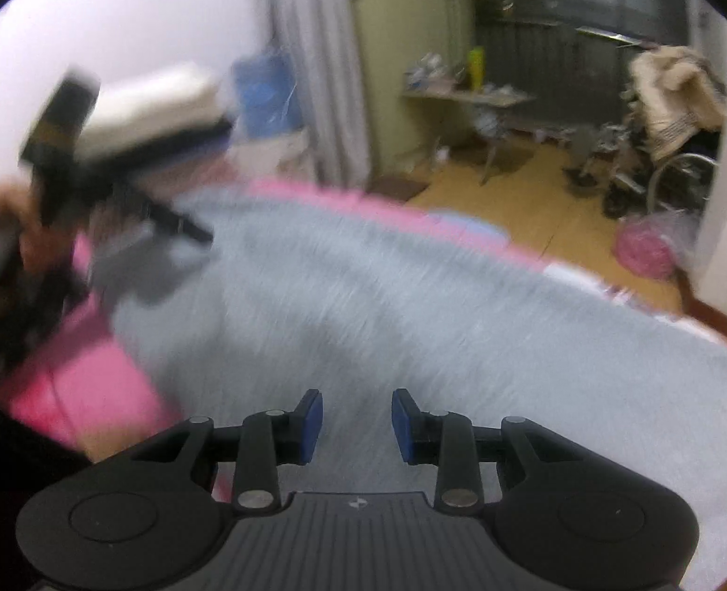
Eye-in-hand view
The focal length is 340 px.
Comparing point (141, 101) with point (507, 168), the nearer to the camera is point (141, 101).
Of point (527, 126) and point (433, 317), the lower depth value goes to point (433, 317).
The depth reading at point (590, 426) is 0.16 m.
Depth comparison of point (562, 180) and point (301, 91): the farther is point (562, 180).
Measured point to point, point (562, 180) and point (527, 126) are 0.97 m apart.
